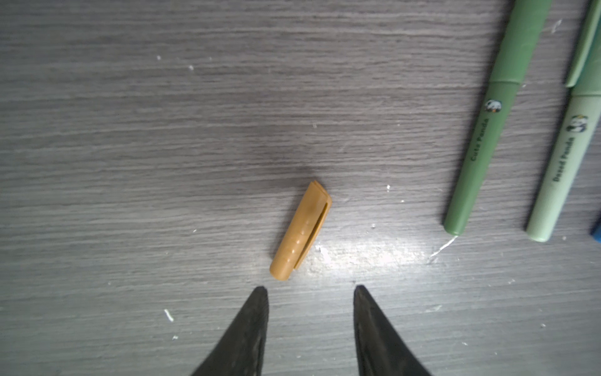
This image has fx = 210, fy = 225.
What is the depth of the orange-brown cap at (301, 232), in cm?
11.9
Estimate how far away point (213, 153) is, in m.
0.114
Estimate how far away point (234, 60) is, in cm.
10.3
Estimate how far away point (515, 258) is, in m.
0.143
